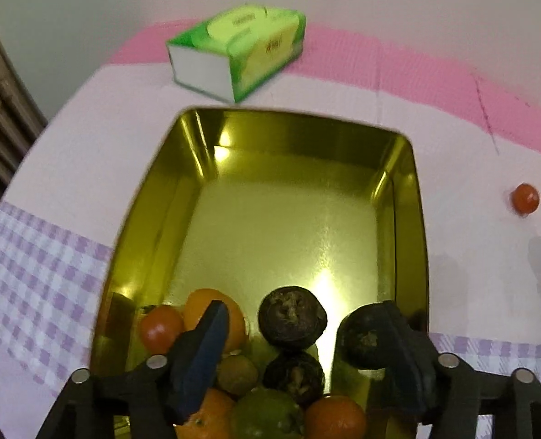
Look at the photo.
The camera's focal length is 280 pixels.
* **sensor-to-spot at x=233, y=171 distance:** 228 mm
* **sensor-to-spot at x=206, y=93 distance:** 282 mm
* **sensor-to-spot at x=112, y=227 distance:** 209 mm
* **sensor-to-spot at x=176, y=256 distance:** 195 mm
